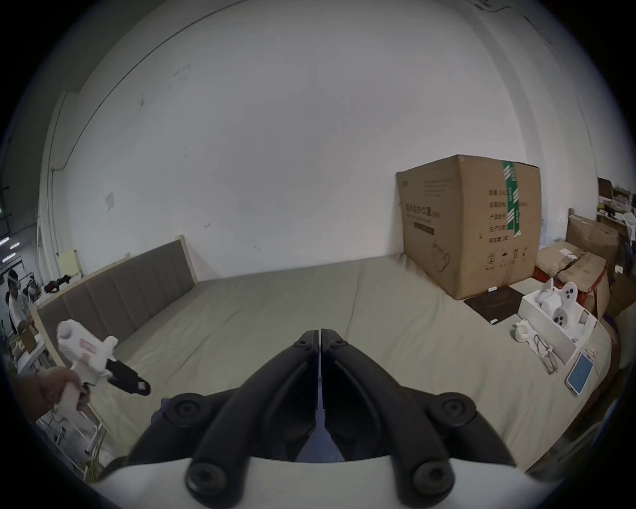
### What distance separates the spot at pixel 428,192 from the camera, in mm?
661 mm

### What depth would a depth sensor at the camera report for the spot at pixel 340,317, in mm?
605 mm

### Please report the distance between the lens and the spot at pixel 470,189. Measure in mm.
431 mm

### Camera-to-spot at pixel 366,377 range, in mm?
62 mm

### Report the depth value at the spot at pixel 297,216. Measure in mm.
1104 mm

